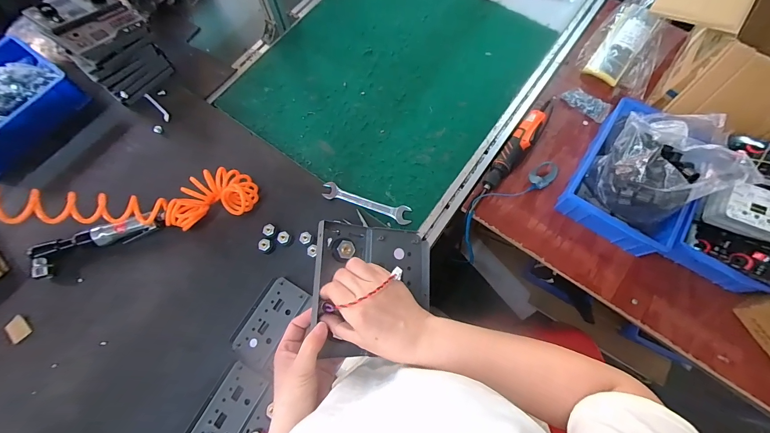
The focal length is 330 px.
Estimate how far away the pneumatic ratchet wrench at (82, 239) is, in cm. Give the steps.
Opposite edges: (30, 265), (162, 225)
True size across the view: about 28.0 cm
Size in the image = sqrt((162 - 30)^2 + (265 - 225)^2) = 138 px
Distance = focal length * true size / size in the image = 330 * 28.0 / 138 = 67.0 cm
